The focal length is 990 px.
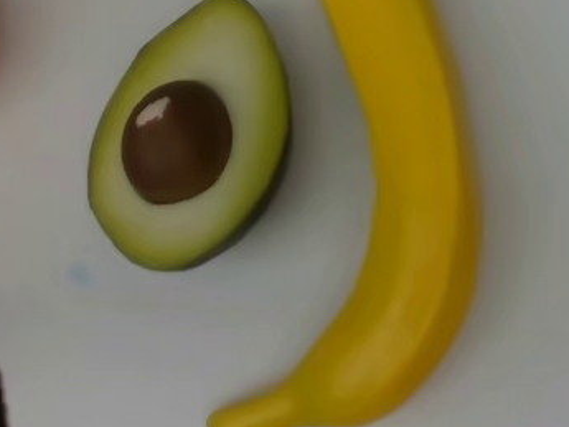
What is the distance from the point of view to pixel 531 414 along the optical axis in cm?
32.0

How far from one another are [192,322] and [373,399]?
7.3 centimetres

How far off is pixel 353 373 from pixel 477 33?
0.125 meters

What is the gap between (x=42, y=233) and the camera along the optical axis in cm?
35.5

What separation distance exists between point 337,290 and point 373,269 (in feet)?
0.103

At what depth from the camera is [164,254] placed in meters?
0.307

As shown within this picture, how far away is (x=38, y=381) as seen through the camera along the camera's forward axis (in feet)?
1.145

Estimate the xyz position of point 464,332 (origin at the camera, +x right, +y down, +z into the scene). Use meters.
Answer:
(0.059, 0.039, 0.327)

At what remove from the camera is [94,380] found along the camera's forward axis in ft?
1.134

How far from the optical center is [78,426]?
345 millimetres

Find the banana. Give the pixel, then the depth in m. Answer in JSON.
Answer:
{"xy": [401, 170], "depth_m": 0.301}

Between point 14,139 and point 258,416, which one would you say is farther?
point 14,139

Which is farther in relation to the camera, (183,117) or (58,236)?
(58,236)

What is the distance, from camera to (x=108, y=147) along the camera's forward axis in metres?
0.317

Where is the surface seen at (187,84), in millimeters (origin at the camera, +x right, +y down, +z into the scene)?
(-30, -40, 313)

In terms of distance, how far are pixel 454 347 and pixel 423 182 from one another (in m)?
0.062

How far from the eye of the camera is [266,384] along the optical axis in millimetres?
336
